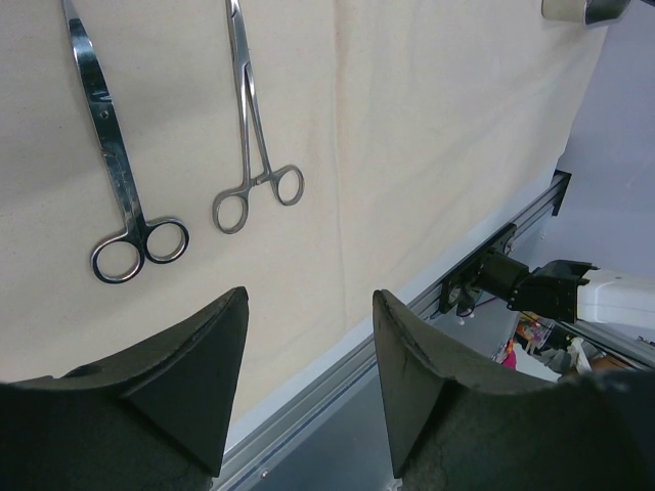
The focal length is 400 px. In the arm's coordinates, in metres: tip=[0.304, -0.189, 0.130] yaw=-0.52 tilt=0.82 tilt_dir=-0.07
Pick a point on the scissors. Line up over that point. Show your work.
Scissors: at (137, 230)
Going straight down, the gripper lands at: (174, 201)
Error right in the image ≈ -0.022 m
Error up in the image ≈ -0.009 m
Image right, in the arm's axes = (cos(yaw), sin(yaw)) = (cos(-0.52), sin(-0.52)) = (0.868, -0.497)
Image up, in the arm's axes = (-sin(yaw), cos(yaw)) = (0.497, 0.868)
Move = error right × image right + error up × image up = -0.022 × (0.868, -0.497) + (-0.009) × (0.497, 0.868) = (-0.024, 0.003) m
New position = tip + move = (0.304, -0.189) + (-0.024, 0.003) = (0.280, -0.186) m
Length of the move = √((-0.024)² + 0.003²) = 0.024 m
Lined up to begin with (within 0.02 m)? 0.024 ≥ 0.02, so no
